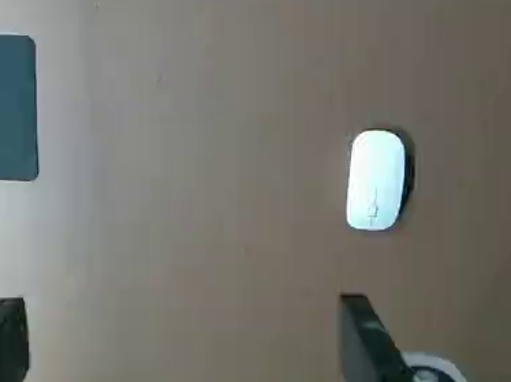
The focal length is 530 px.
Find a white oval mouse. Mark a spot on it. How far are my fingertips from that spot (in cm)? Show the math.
Where the fingertips would meet: at (187, 299), depth ≈ 15.6 cm
White oval mouse: at (376, 179), depth ≈ 57.0 cm
Ahead = object depth - fingertip depth = 57.0 - 15.6 = 41.4 cm
Right of the fingertips ≈ 18.1 cm
Down from the fingertips ≈ 1.6 cm
Straight-line distance = √(ahead² + right² + down²) = √(41.4² + 18.1² + 1.6²) = 45.2 cm
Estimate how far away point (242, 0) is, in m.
0.56
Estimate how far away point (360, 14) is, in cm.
55.8
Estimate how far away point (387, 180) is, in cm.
57.0
